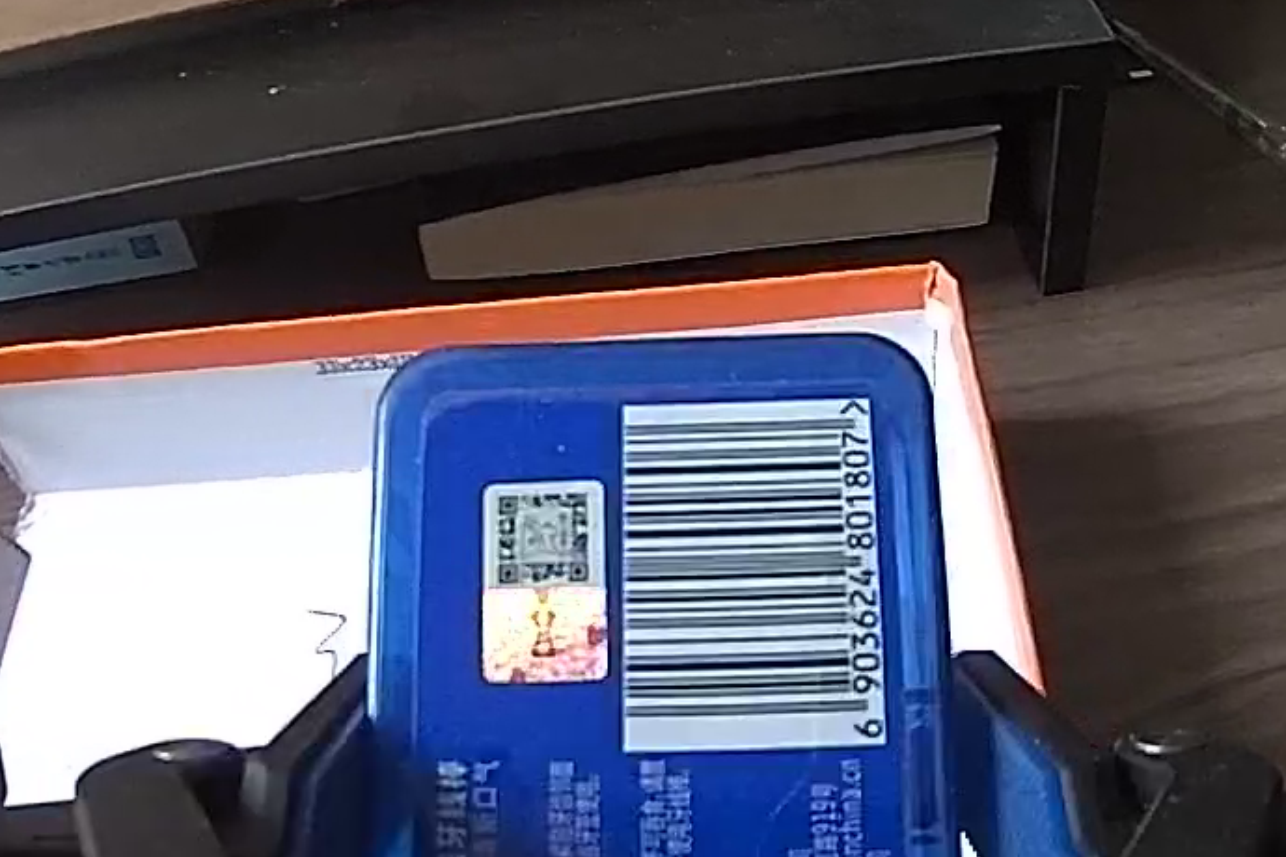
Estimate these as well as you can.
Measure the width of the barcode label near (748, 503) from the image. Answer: Roughly 2.2 centimeters
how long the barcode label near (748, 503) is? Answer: Roughly 3.1 centimeters
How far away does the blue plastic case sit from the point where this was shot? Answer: Roughly 12.2 centimeters
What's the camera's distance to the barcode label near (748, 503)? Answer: Roughly 12.4 centimeters
